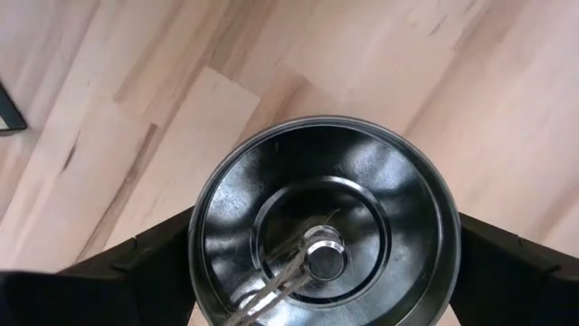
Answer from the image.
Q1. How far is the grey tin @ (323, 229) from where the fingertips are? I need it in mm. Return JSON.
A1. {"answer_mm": 26}

